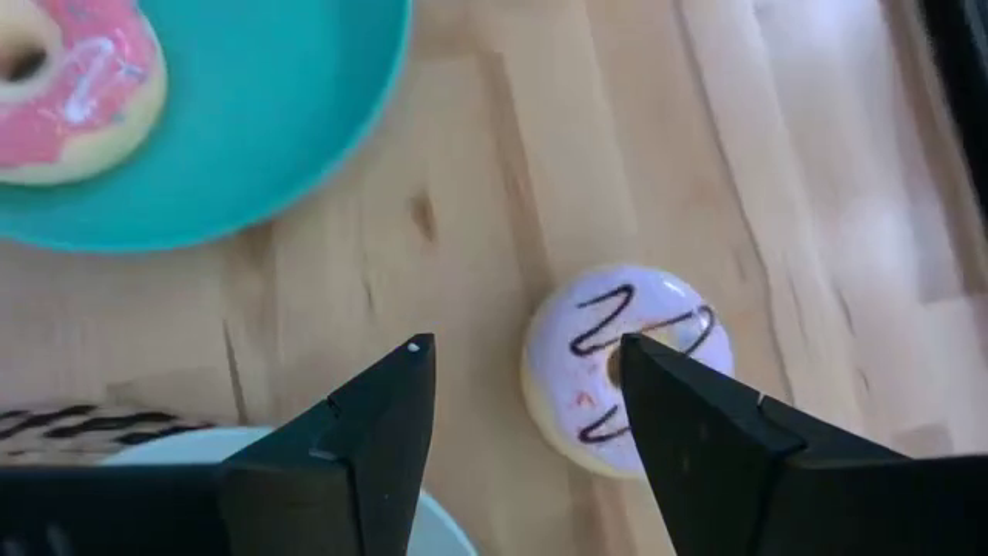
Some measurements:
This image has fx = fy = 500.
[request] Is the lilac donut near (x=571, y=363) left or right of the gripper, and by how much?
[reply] Right 0.7 in
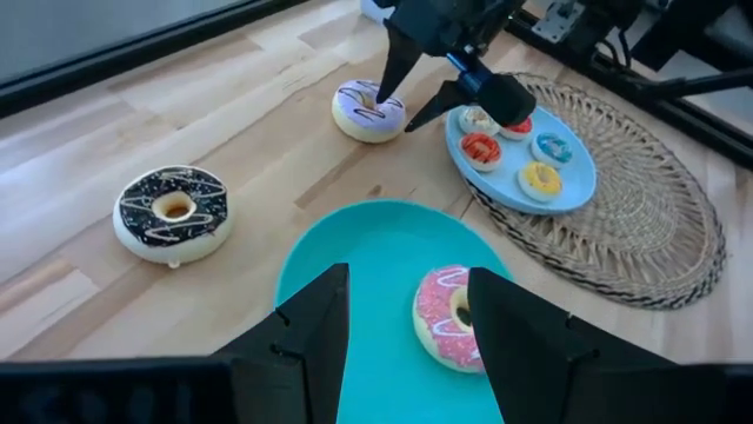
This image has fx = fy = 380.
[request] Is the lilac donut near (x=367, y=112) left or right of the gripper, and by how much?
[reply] Left 0.9 in
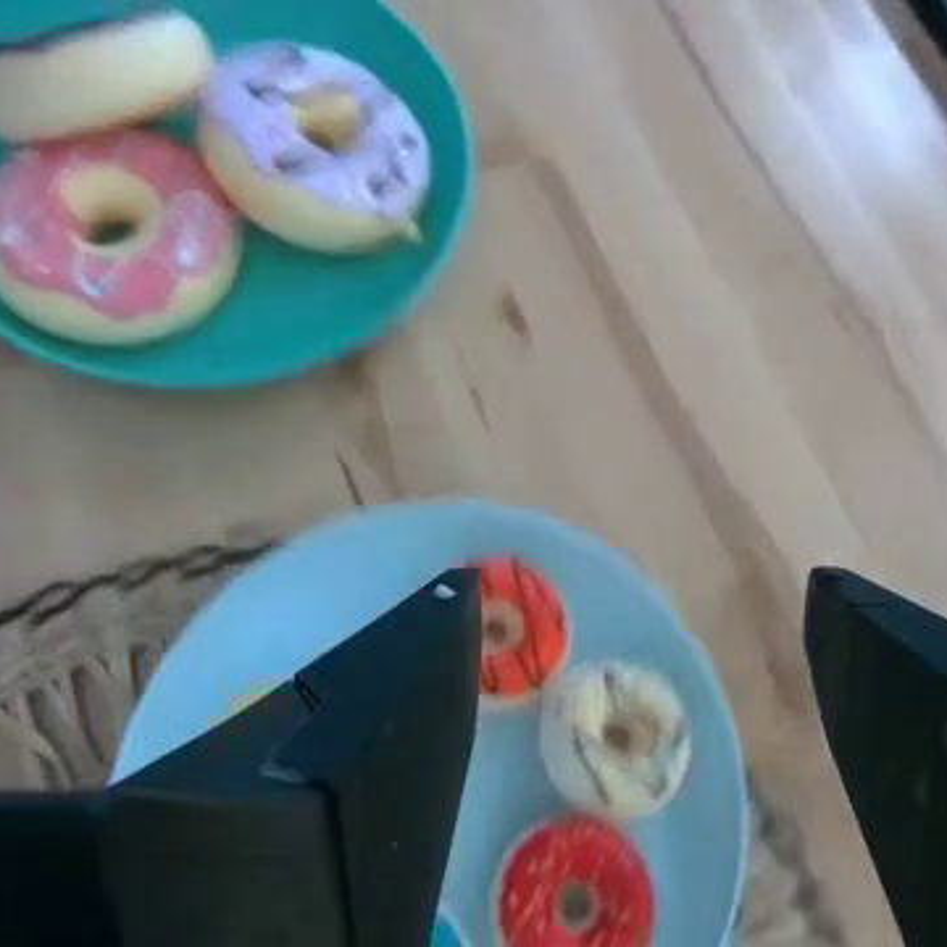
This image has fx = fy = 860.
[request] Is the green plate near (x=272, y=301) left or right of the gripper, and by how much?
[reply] Left 5.0 in
